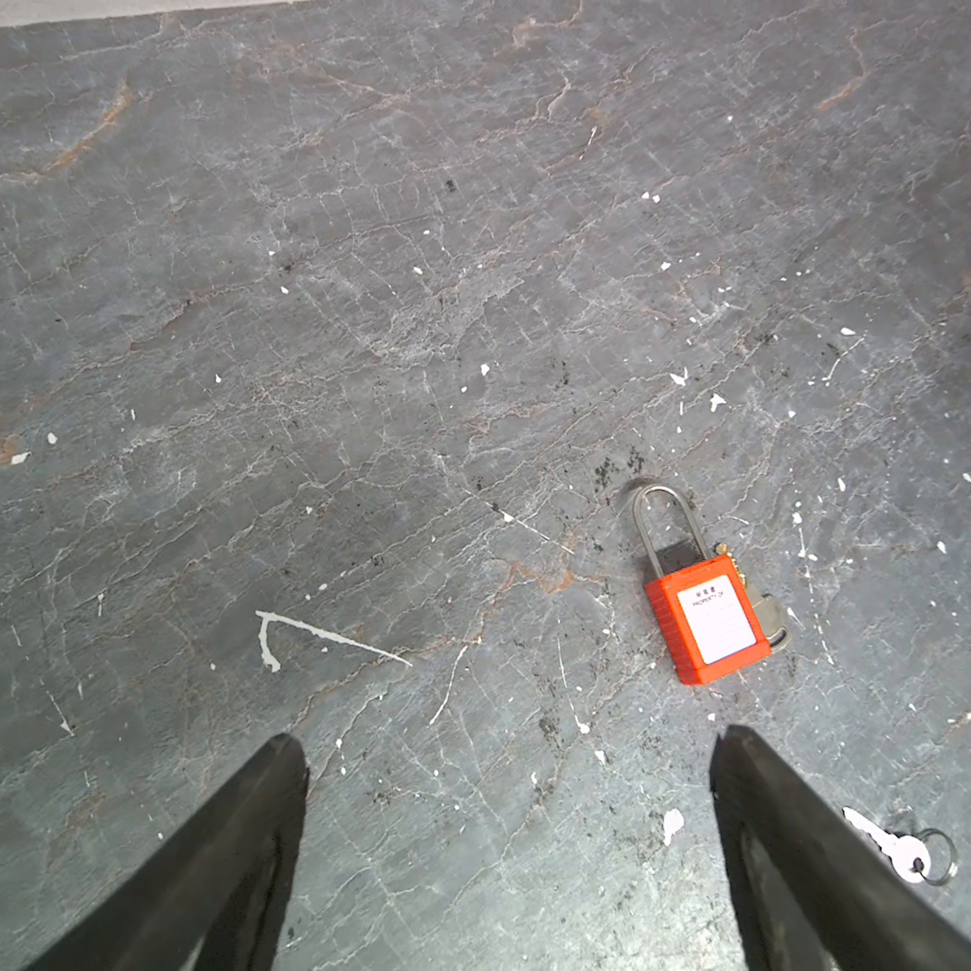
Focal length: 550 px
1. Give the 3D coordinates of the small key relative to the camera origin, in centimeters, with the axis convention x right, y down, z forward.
(17.4, 16.1, 24.1)
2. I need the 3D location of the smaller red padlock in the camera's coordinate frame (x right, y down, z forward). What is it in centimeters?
(8.7, 6.4, 24.5)
